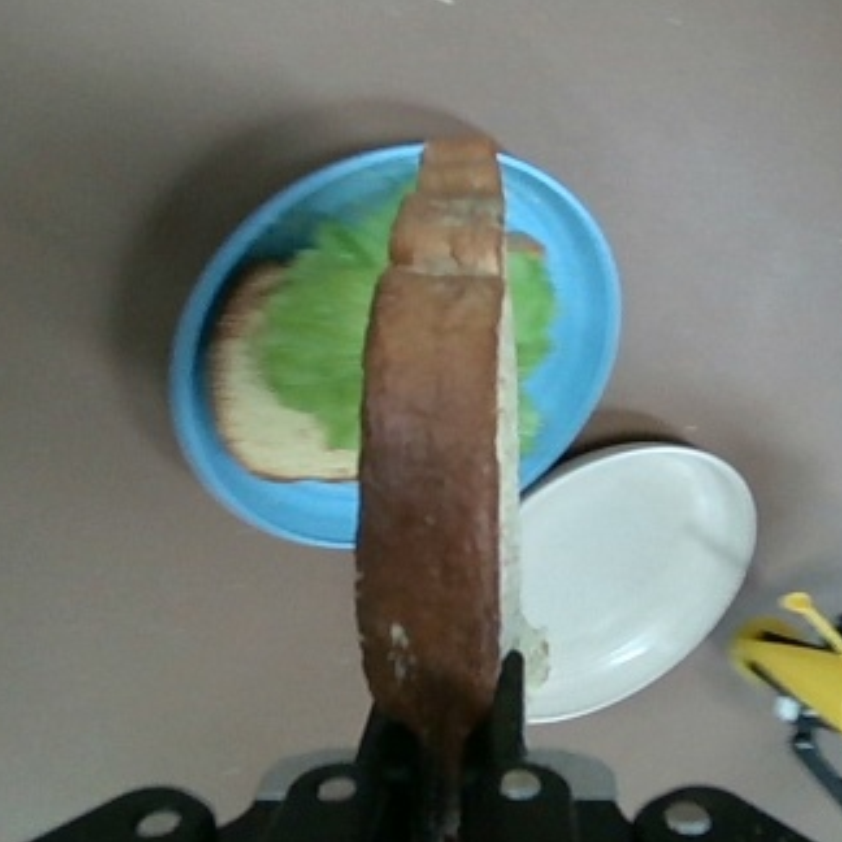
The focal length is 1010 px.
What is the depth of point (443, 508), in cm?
12.7
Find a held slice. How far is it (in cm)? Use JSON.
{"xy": [432, 500], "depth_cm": 12.7}
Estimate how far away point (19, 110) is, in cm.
35.4
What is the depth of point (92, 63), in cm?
35.6
